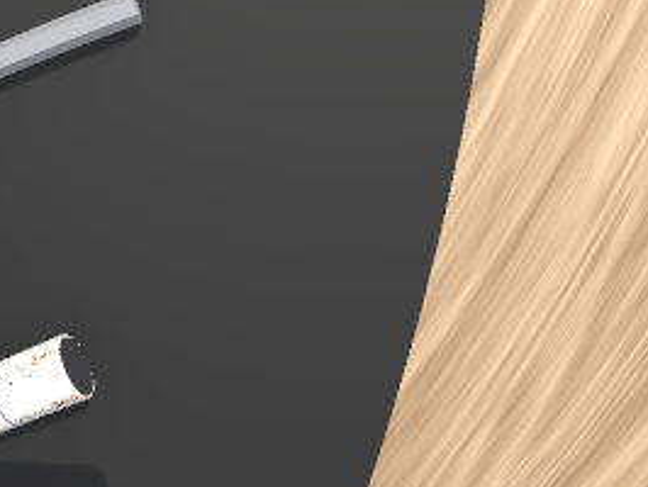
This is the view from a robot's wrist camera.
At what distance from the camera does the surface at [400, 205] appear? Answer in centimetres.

13.5 cm.

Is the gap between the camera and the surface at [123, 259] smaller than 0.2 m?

Yes.

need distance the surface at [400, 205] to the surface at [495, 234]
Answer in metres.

0.023 m.

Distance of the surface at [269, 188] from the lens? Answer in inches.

5.1 in.

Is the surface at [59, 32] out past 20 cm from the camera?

No.

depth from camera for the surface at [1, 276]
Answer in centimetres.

12.6 cm.

